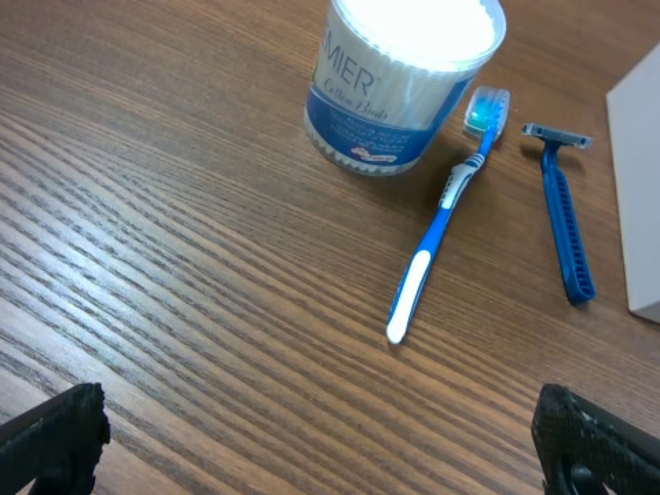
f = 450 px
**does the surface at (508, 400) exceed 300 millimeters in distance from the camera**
No.

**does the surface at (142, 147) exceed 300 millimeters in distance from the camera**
No.

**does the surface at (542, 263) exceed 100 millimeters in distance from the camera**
Yes.

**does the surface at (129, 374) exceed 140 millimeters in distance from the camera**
Yes.

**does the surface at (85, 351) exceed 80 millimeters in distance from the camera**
Yes.

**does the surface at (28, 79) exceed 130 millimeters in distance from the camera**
Yes.

